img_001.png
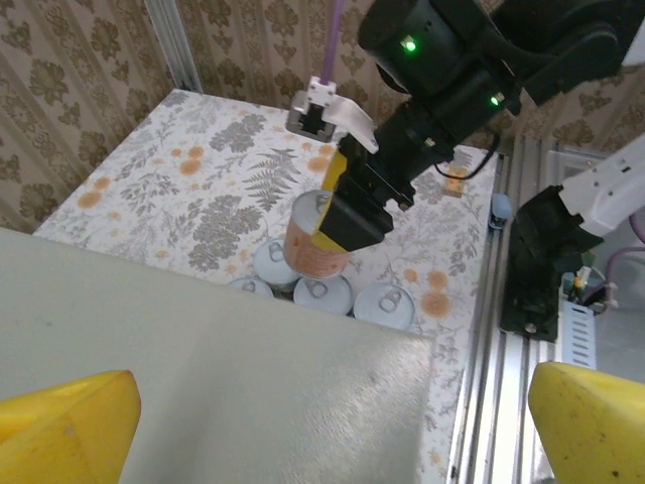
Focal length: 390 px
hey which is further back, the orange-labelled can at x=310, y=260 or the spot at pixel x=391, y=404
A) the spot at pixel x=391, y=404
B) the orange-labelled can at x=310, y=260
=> B
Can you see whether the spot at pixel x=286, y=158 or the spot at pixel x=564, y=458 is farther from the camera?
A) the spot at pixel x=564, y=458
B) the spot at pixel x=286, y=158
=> B
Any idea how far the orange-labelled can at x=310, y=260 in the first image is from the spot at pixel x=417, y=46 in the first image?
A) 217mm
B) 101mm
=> A
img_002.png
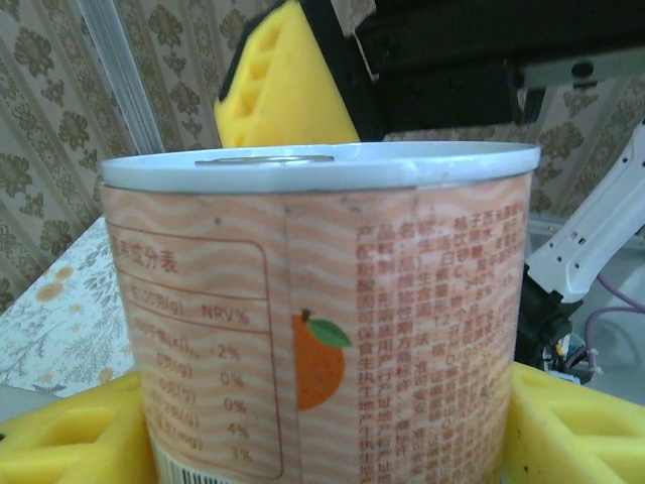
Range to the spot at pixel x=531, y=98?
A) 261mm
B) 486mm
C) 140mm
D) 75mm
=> C
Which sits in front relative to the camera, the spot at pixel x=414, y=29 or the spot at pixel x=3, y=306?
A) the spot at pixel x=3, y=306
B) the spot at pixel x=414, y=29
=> B
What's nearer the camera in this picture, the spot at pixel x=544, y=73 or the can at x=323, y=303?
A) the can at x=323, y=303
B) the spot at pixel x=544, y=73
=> A
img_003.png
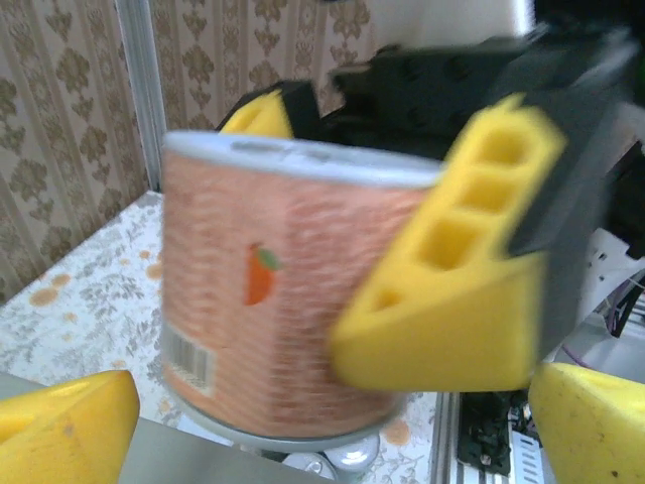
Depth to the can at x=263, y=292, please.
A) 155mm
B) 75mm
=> B
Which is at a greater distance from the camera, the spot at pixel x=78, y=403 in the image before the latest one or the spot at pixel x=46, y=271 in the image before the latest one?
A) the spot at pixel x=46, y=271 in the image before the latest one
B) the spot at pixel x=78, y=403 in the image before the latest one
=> A
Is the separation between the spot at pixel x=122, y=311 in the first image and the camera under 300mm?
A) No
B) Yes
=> B
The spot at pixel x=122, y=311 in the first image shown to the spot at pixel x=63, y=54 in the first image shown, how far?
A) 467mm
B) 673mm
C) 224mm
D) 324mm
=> B
